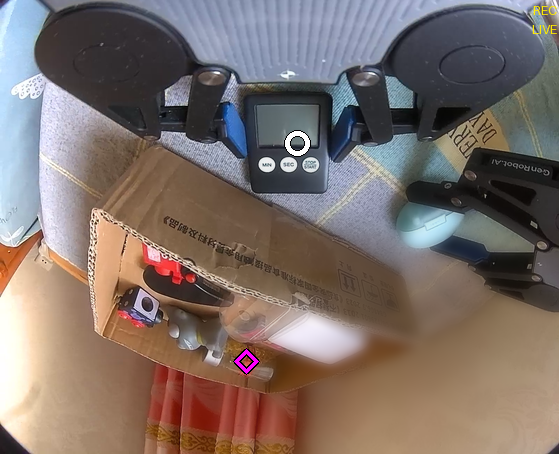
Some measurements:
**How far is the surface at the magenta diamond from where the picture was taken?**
about 0.292 meters

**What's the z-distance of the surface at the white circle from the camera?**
about 0.132 meters

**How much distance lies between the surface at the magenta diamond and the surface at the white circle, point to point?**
about 0.280 meters

